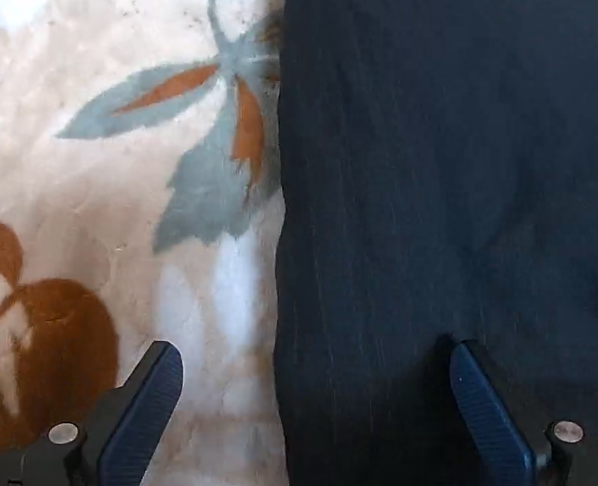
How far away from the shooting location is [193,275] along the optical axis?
5.51 inches

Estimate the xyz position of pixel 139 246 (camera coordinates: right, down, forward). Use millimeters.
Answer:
(-55, 1, 140)

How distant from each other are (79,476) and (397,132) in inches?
5.53

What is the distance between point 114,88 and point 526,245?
175mm

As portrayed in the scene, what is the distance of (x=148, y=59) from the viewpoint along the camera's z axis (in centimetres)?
16.7

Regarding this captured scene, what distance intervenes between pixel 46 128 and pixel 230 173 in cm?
8.2

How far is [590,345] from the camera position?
0.123m

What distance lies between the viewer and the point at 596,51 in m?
0.156

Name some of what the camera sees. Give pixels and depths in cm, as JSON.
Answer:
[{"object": "leaf-print blanket", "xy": [14, 128], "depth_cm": 14.6}, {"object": "cream blanket", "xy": [14, 169], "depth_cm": 14.0}, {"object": "folded navy garment", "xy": [473, 142], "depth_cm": 14.5}]

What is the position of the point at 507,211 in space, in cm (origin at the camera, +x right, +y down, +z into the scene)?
(7.5, -1.1, 13.9)

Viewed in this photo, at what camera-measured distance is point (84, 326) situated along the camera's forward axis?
0.417 ft

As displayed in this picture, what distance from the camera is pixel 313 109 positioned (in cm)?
14.9

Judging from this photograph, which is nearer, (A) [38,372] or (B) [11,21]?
(A) [38,372]

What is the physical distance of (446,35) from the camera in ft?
0.517

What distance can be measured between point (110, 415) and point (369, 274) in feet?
0.285

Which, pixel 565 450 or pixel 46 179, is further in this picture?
pixel 46 179

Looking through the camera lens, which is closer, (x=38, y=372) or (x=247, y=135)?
(x=38, y=372)

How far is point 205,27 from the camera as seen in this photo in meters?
0.179
